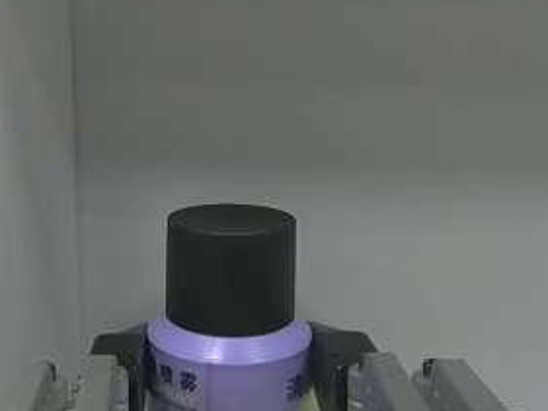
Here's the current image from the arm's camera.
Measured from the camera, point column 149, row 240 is 26.8 centimetres away.
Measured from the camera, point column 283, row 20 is 25.4 centimetres away.
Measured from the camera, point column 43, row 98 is 21.5 centimetres away.
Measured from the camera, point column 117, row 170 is 26.2 centimetres away.
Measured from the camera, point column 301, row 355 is 19.9 centimetres away.
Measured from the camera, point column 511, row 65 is 25.8 centimetres away.
